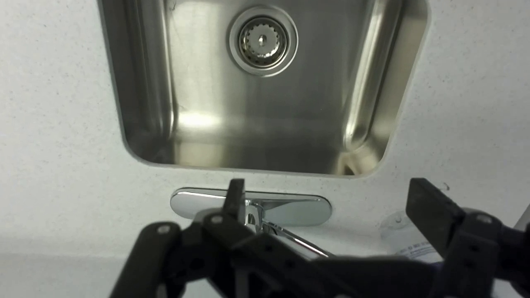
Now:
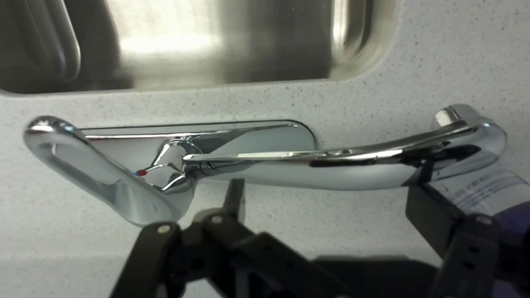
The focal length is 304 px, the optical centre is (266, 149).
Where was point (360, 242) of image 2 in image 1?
hidden
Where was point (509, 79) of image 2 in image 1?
[444, 189]
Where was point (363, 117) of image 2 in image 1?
[361, 199]
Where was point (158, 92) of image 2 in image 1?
[244, 173]
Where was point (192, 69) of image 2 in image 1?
[246, 137]
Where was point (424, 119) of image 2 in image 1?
[395, 203]
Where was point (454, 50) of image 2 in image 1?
[416, 172]
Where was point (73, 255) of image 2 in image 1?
hidden
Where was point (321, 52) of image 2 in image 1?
[335, 138]
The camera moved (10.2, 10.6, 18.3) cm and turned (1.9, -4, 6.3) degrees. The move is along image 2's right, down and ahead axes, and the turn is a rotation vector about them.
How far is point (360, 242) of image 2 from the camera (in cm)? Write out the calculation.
Match in image 1: hidden, so can't triangulate
Depth ≈ 36.3 cm
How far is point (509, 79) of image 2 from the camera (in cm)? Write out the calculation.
Match in image 1: (444, 189)
Lens distortion: small
Without the rotation = (444, 189) rotated by (-1.9, 4, -6.3) degrees = (479, 179)
Disparity in y = 179 - 79 = 100 px
Pixels from centre = 179 - 149 = 30 px
Depth = (focal length · move down - pixels from centre · move ahead) / disparity = (304 · 10.6 - 30 · 18.3) / 100 = (3222.4 - 549) / 100 = 2673.4 / 100 = 26.7 cm
